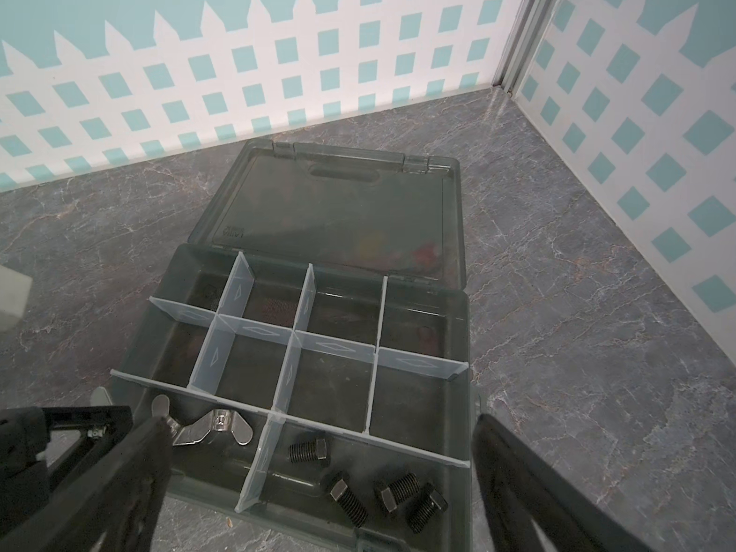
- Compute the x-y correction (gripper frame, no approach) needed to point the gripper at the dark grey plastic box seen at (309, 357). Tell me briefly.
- It's 1.5 centimetres left and 13.5 centimetres down.
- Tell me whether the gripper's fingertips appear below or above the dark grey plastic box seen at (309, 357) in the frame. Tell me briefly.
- The gripper's fingertips appear below the dark grey plastic box seen at (309, 357) in the frame.
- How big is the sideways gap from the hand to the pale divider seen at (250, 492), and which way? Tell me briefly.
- Approximately 5.5 centimetres left.
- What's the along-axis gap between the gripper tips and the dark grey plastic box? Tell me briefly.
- About 18.2 centimetres, forward only.
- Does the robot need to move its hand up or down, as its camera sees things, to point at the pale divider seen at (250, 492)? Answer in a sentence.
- Go down to aim at the pale divider seen at (250, 492).
